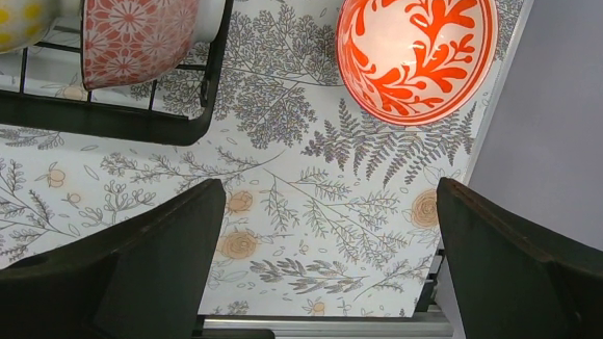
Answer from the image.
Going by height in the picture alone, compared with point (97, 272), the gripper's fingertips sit higher.
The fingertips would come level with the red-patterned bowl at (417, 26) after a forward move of 6.9 inches.
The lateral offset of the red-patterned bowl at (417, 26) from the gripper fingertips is 2.5 inches right.
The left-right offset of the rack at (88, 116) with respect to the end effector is 5.5 inches left.
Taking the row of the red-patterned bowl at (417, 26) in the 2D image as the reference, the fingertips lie below it.
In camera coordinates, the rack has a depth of 9.2 inches.
